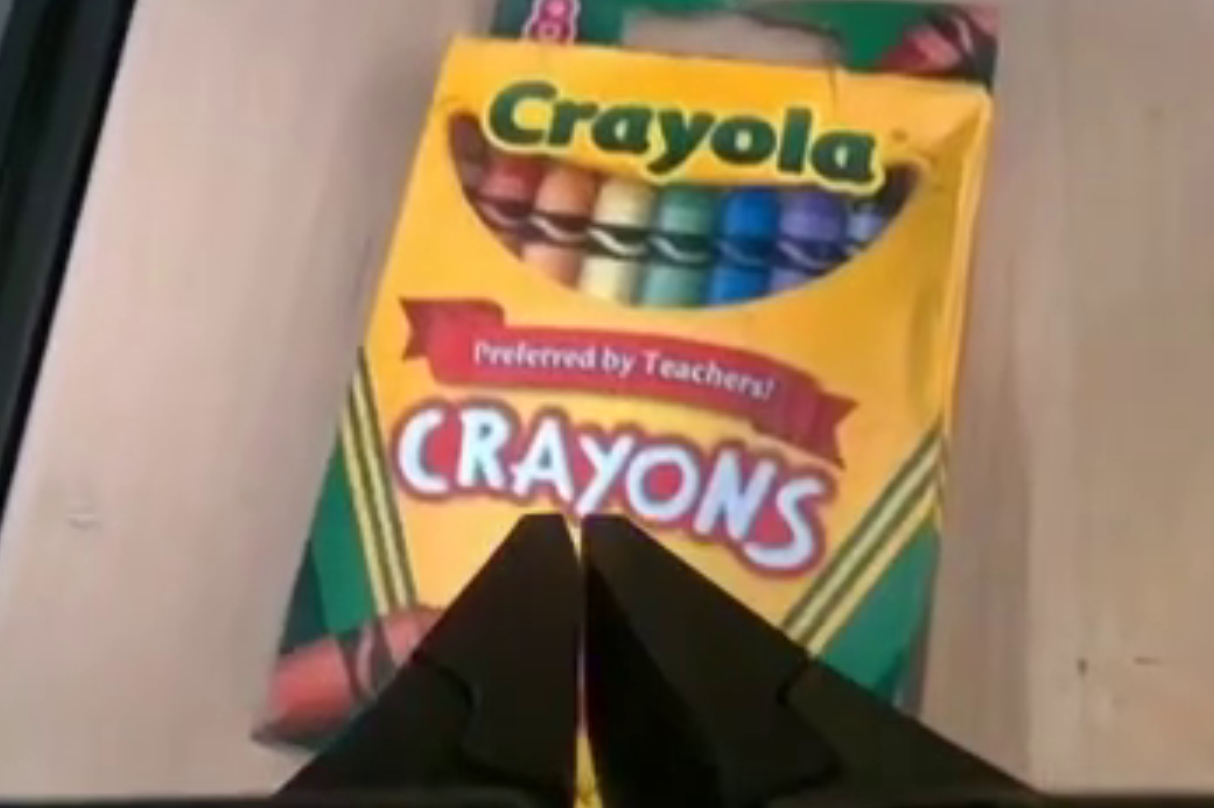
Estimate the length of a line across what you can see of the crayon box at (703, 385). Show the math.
True size: about 7.0 cm
Endpoints: (360, 342), (947, 416)
Apparent size = sqrt((947 - 360)^2 + (416 - 342)^2) = 592 px
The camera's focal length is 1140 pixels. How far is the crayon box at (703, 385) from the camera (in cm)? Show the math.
Distance = focal length * true size / apparent size = 1140 * 7.0 / 592 = 13.5 cm
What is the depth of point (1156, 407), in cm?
13.6
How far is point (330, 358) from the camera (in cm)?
15.6
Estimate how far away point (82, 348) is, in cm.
16.3
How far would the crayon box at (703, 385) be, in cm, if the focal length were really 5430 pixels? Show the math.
Distance = focal length * true size / apparent size = 5430 * 7.0 / 592 = 64.2 cm
